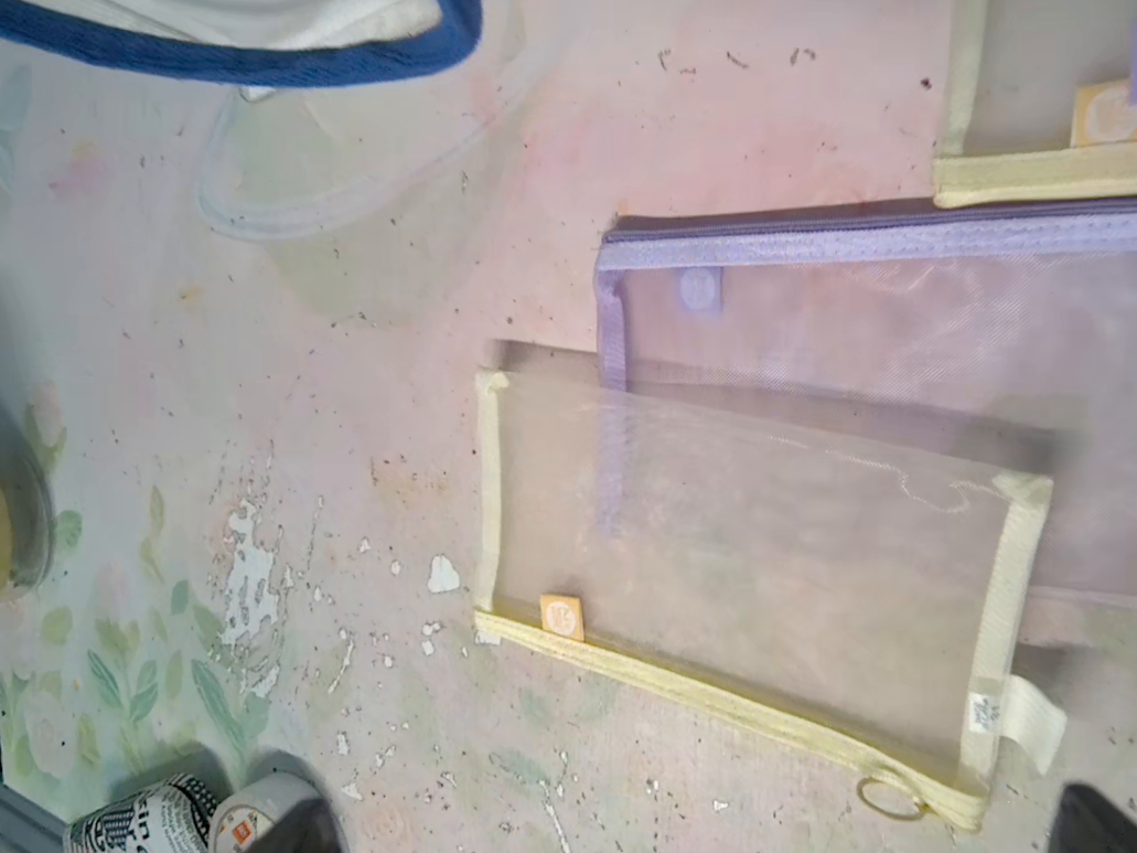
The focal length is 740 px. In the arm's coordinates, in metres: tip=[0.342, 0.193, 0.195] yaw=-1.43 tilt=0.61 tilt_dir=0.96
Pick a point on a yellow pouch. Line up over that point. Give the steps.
Yellow pouch: pixel (752, 539)
Going straight down, the gripper lands at: (923, 525)
Gap right in the picture ≈ -0.062 m
Gap up in the picture ≈ -0.010 m
Picture right, in the arm's axes = (cos(yaw), sin(yaw)) = (cos(-1.43), sin(-1.43)) = (0.140, -0.990)
Picture up, in the arm's axes = (-sin(yaw), cos(yaw)) = (0.990, 0.140)
Move = gap right × picture right + gap up × picture up = -0.062 × (0.140, -0.990) + (-0.010) × (0.990, 0.140) = (-0.019, 0.060) m
Goal = tip + move = (0.342, 0.193) + (-0.019, 0.060) = (0.323, 0.253) m
Length of the move = √((-0.019)² + 0.060²) = 0.063 m
Lined up to begin with (within 0.02 m)? 0.063 ≥ 0.02, so no
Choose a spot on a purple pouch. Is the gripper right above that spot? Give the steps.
Purple pouch: pixel (1039, 401)
Going straight down, the gripper lands at: (923, 525)
Gap right in the picture ≈ 0.035 m
Gap up in the picture ≈ 0.041 m
Picture right, in the arm's axes = (cos(yaw), sin(yaw)) = (cos(-1.43), sin(-1.43)) = (0.140, -0.990)
Picture up, in the arm's axes = (-sin(yaw), cos(yaw)) = (0.990, 0.140)
Move = gap right × picture right + gap up × picture up = 0.035 × (0.140, -0.990) + 0.041 × (0.990, 0.140) = (0.045, -0.029) m
Goal = tip + move = (0.342, 0.193) + (0.045, -0.029) = (0.387, 0.164) m
Length of the move = √(0.045² + (-0.029)²) = 0.054 m
Lined up (within 0.02 m)? 0.054 ≥ 0.02, so no
